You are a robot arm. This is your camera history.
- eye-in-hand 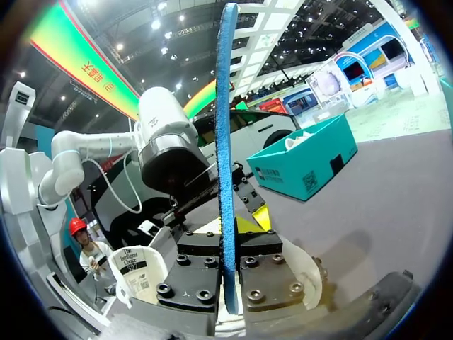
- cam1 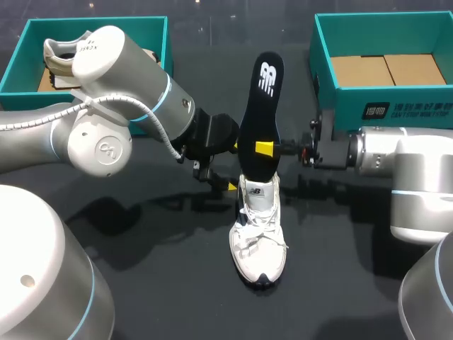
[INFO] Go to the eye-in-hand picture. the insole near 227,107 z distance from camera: 7 cm
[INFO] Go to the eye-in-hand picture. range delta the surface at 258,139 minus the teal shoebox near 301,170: 234 cm
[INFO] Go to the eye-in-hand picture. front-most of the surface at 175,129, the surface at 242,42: the surface at 175,129
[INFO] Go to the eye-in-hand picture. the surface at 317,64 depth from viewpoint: 586 cm
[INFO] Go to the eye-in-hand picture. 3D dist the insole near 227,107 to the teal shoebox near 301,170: 32 cm
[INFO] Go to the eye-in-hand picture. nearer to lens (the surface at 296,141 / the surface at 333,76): the surface at 296,141
